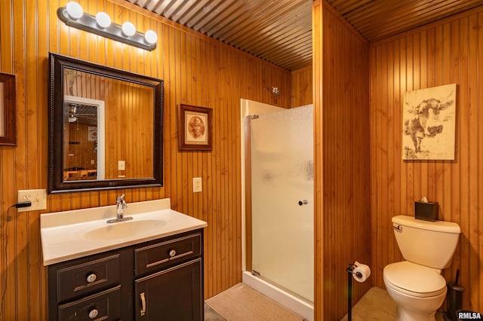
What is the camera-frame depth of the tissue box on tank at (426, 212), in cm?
198.0
